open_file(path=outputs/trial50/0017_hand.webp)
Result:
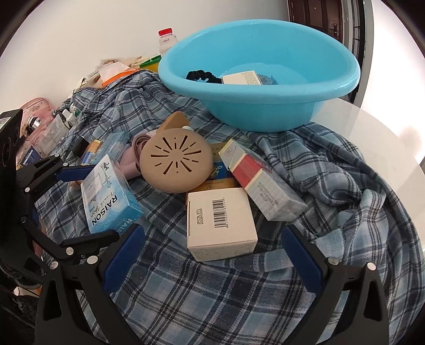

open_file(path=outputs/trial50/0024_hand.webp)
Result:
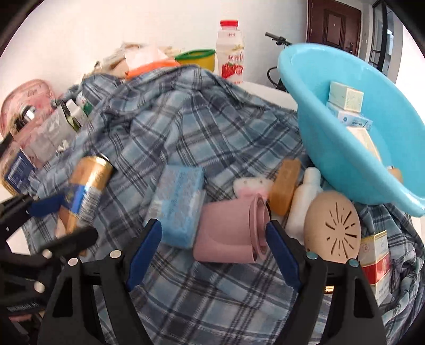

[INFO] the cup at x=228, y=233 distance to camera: 135 millimeters.
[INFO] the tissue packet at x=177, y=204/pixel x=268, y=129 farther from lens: Pixel x=268, y=129.
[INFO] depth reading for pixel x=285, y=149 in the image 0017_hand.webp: 192 millimeters.
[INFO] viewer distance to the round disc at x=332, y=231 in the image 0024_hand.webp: 104 millimeters.
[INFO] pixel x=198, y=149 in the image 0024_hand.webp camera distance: 207 millimeters.
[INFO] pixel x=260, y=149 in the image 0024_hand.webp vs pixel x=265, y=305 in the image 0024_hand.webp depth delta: 129 millimeters.
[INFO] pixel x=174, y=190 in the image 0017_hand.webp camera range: 157 millimeters.
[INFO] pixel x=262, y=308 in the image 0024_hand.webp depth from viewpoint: 101 millimeters.
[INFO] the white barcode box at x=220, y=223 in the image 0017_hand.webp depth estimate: 117 millimeters.
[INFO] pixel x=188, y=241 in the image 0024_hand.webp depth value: 127 millimeters.
